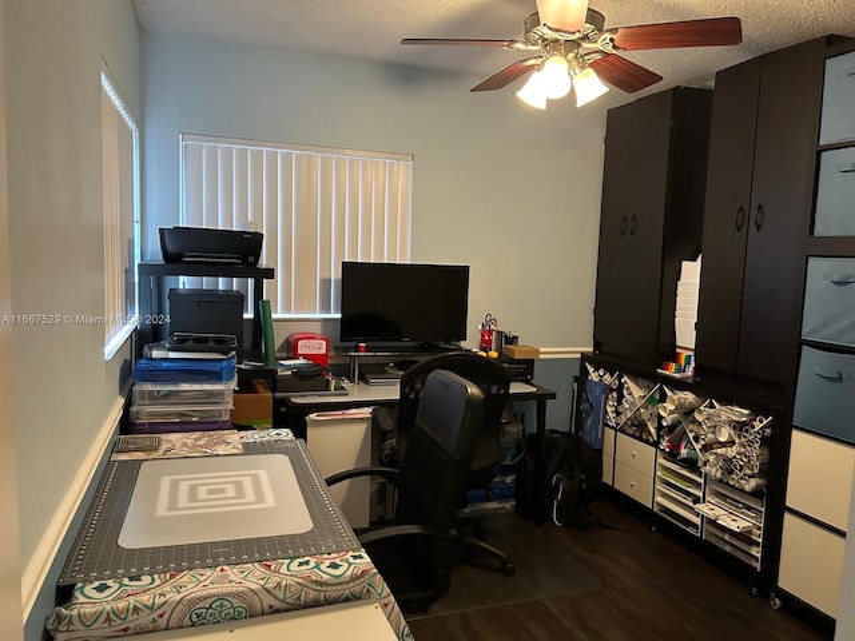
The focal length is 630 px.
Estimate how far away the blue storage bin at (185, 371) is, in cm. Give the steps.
Opposite edges: (133, 372), (236, 369)
Physical span ≈ 38.3 cm
Apparent span = sqrt((236 - 133)^2 + (372 - 369)^2) = 103 px
Distance = focal length * physical span / apparent span = 630 * 38.3 / 103 = 234.3 cm
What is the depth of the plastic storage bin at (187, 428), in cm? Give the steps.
Opposite edges: (128, 429), (232, 425)
Physical span ≈ 38.0 cm
Apparent span = sqrt((232 - 128)^2 + (429 - 425)^2) = 104 px
Distance = focal length * physical span / apparent span = 630 * 38.0 / 104 = 230.2 cm
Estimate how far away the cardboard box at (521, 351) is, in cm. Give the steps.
Opposite edges: (502, 352), (539, 352)
Physical span ≈ 20.8 cm
Apparent span = 539 - 502 = 37 px
Distance = focal length * physical span / apparent span = 630 * 20.8 / 37 = 354.2 cm
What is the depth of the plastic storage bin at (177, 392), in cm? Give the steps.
Opposite edges: (132, 394), (233, 394)
Physical span ≈ 37.9 cm
Apparent span = 233 - 132 = 101 px
Distance = focal length * physical span / apparent span = 630 * 37.9 / 101 = 236.4 cm
